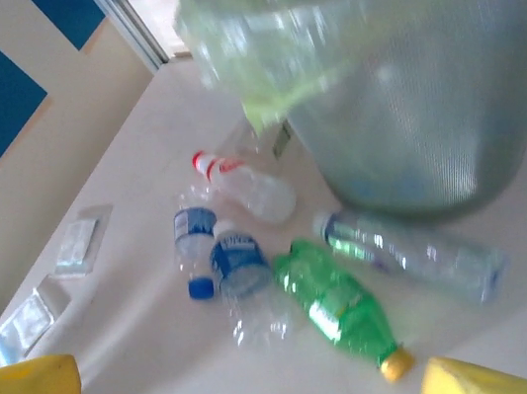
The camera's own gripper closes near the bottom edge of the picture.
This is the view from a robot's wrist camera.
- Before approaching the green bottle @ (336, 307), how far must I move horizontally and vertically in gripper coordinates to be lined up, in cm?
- right: 8 cm and down: 14 cm
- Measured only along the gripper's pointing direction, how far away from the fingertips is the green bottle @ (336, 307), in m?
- 0.22 m
